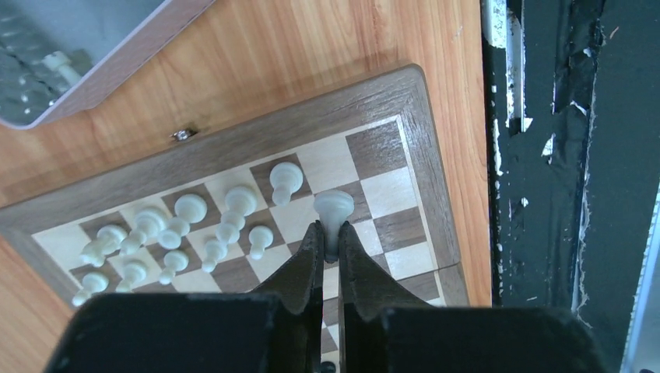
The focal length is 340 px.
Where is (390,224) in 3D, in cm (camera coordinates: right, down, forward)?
(3.6, 2.4, 22.6)

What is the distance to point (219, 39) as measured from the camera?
0.194 metres

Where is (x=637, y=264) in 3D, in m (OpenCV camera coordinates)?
(0.253, 0.063, 0.279)

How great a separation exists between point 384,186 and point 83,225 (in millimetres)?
198

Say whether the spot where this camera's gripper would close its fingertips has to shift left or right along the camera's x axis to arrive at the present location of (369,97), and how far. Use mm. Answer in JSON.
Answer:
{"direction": "right", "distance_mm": 20}

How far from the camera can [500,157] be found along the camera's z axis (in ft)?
0.773

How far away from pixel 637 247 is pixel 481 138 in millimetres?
174

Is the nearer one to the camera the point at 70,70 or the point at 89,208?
the point at 70,70

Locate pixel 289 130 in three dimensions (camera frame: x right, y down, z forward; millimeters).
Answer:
(-27, -34, 195)

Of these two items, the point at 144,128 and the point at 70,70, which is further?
the point at 144,128

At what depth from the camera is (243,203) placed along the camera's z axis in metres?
0.209

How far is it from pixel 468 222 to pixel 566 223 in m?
0.080

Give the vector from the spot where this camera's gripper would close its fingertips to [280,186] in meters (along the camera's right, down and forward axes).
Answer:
(-0.032, -0.020, 0.053)

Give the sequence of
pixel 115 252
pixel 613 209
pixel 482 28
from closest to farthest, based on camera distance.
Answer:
pixel 482 28 < pixel 115 252 < pixel 613 209

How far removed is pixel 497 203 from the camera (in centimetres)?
25.3

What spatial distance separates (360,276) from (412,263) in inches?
6.50

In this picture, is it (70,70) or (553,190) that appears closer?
(70,70)

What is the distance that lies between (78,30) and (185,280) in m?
0.169

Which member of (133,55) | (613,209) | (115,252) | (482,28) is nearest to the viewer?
(133,55)

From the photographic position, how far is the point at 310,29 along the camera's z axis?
0.634ft

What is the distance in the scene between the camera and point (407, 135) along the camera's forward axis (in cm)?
19.9

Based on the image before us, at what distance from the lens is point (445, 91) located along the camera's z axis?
0.696 ft

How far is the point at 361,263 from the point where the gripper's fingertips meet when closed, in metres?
0.053

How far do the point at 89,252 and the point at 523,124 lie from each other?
284mm

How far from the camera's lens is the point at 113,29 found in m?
0.188

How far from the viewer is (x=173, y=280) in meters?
0.243

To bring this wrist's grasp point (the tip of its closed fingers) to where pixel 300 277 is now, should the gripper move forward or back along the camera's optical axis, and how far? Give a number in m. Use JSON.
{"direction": "back", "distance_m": 0.064}
